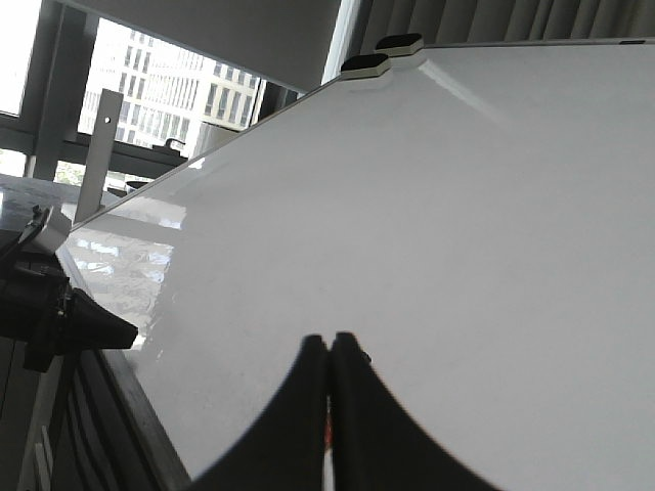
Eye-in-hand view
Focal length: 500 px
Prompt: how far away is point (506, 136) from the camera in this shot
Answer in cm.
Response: approx. 67.0 centimeters

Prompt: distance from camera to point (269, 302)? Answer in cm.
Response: approx. 54.9 centimeters

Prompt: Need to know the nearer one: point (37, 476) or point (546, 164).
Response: point (546, 164)

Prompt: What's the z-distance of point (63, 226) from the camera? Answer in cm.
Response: approx. 51.4 centimeters

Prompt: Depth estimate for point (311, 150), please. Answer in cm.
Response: approx. 85.6 centimeters

